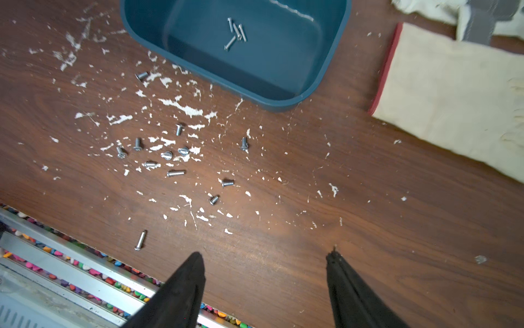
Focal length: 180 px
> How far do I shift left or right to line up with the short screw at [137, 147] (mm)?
Left by 178 millimetres
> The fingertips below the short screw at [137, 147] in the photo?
Yes
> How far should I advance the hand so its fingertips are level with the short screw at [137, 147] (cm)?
17.2 centimetres
